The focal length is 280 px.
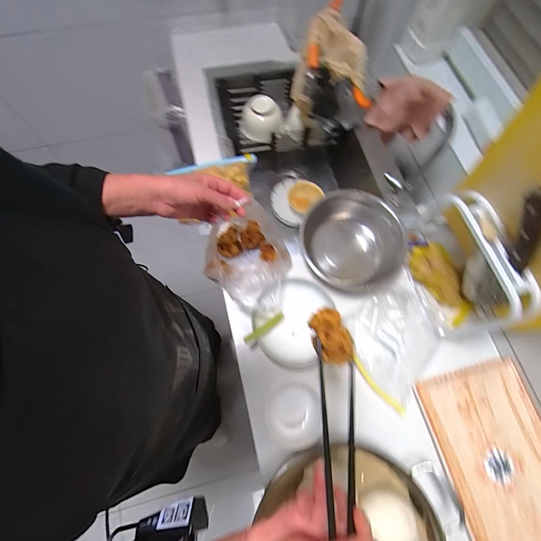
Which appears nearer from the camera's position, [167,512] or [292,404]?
[167,512]

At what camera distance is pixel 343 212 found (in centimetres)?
67.0

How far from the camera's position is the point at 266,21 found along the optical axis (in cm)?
85.9

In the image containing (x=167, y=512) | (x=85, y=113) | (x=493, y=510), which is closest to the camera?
(x=167, y=512)

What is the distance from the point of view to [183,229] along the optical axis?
147.5cm

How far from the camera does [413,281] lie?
63.0 centimetres

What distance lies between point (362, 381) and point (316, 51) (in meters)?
0.627

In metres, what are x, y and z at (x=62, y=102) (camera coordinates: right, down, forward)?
(-0.748, -0.605, 1.023)

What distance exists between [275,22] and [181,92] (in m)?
0.339

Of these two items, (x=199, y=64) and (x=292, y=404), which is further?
(x=199, y=64)

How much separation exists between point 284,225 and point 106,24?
77.3cm

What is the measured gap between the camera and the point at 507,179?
410 mm

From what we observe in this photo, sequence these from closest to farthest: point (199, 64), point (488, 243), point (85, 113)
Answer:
1. point (488, 243)
2. point (199, 64)
3. point (85, 113)

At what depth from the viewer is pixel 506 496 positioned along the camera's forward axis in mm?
524

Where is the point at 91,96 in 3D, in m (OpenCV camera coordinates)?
(-0.631, -0.612, 1.001)

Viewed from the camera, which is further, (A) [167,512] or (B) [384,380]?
(B) [384,380]

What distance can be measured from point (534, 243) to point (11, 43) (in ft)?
4.800

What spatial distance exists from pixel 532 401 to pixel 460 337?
18.5 cm

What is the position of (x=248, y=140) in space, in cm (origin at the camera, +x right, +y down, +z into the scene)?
(-6.4, -37.3, 81.4)

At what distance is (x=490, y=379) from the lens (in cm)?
57.5

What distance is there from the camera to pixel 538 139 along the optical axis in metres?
0.351

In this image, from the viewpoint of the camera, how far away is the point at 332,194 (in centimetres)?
65.6

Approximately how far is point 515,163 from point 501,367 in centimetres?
41.8
